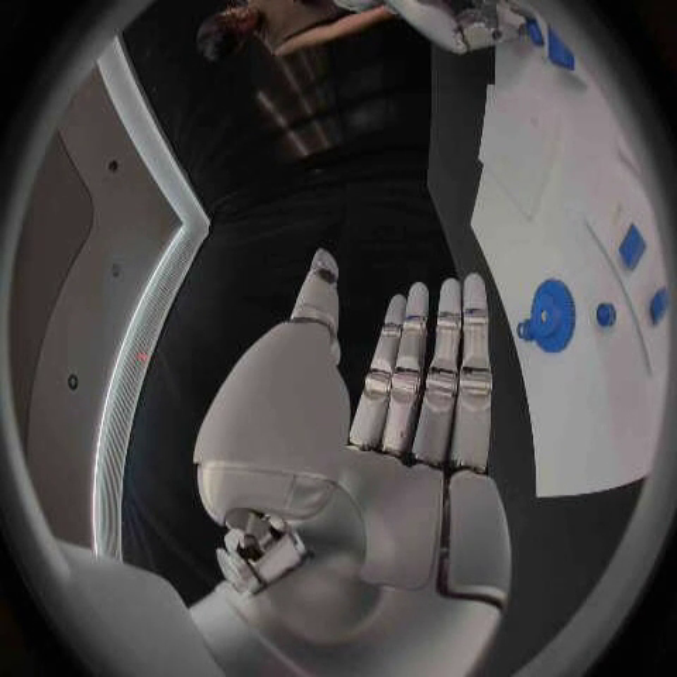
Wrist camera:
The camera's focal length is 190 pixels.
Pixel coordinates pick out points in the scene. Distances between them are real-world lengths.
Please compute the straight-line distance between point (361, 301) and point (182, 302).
138.5 centimetres
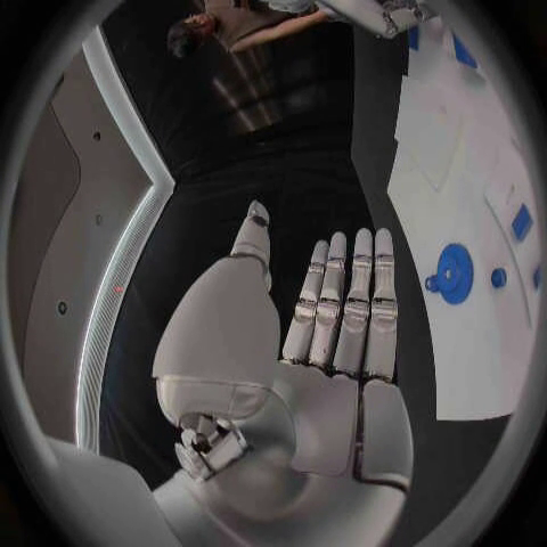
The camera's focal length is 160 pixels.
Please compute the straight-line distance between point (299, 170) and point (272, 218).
39.0 centimetres
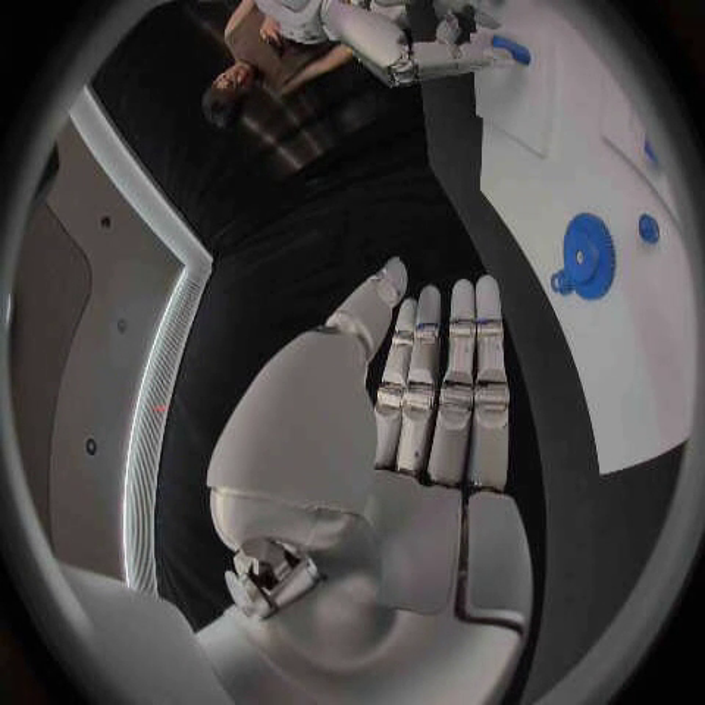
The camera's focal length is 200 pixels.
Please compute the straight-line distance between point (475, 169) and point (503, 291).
18.3 centimetres
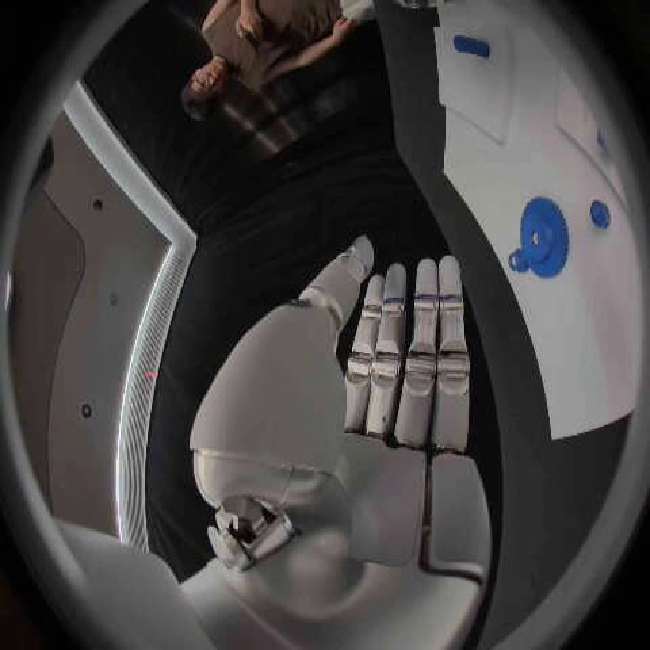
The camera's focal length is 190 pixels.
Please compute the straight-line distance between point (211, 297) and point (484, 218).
136.7 centimetres
